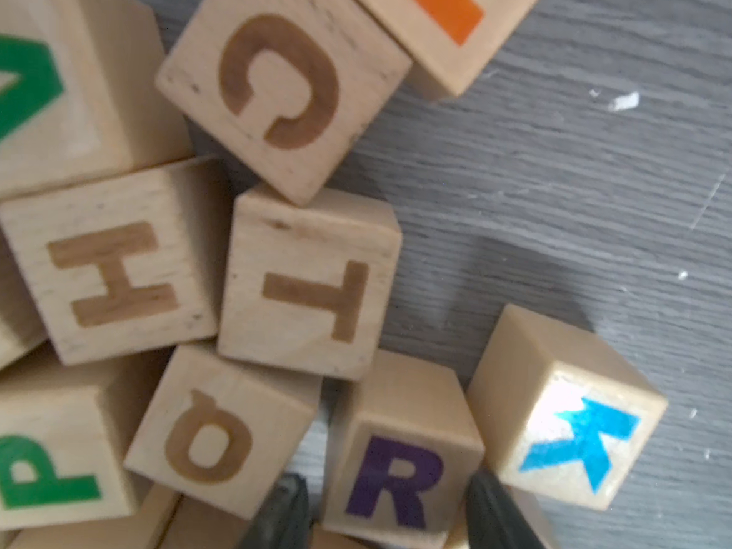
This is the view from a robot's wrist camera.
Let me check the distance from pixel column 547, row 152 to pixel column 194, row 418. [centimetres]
9.4

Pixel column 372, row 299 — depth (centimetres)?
7.5

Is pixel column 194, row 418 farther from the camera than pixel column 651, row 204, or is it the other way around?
pixel column 651, row 204

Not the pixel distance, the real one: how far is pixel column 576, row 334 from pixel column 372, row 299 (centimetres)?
6.1

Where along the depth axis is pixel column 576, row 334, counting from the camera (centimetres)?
10.5

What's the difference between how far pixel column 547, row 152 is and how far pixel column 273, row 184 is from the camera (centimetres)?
3.1

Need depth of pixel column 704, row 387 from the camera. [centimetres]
11.9

